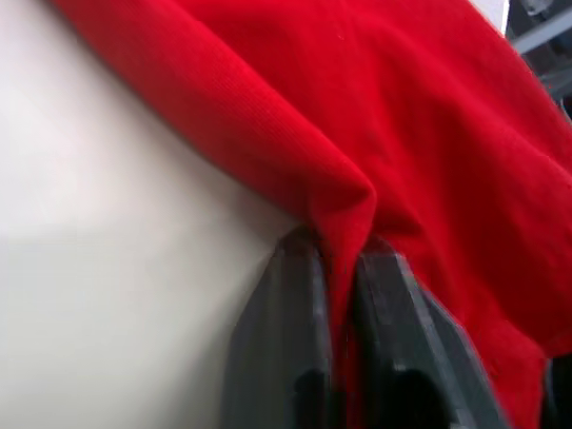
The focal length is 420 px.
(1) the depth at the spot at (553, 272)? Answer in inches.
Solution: 4.1
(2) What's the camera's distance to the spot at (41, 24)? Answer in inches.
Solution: 3.3
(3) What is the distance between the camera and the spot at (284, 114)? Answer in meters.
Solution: 0.082
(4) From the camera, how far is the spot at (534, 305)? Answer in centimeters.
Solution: 10.4
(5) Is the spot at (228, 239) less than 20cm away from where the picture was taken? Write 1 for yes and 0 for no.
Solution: 1
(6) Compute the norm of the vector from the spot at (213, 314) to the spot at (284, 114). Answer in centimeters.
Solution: 4.2
